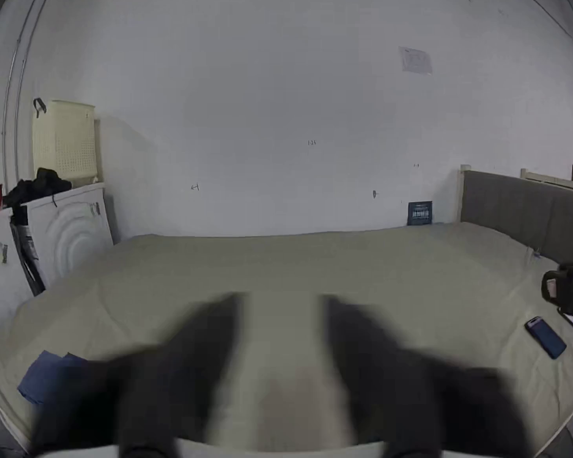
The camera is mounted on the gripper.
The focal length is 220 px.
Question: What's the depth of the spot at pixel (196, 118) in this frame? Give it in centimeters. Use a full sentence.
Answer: Measured from the camera, the spot at pixel (196, 118) is 102.5 centimeters away.

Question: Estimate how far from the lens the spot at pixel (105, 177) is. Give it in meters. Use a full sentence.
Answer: From where the picture was taken, the spot at pixel (105, 177) is about 1.123 meters away.

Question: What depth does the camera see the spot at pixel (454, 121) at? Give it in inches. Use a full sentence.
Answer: Looking through the camera, the spot at pixel (454, 121) is about 39.4 inches away.

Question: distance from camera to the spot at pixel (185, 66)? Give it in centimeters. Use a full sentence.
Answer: The spot at pixel (185, 66) lies at roughly 92.1 centimeters from the camera.

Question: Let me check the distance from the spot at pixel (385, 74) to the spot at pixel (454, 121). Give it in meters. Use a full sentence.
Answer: Going straight from the spot at pixel (385, 74) to the spot at pixel (454, 121) covers 0.527 meters.

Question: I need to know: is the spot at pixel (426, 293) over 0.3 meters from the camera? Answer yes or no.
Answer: yes

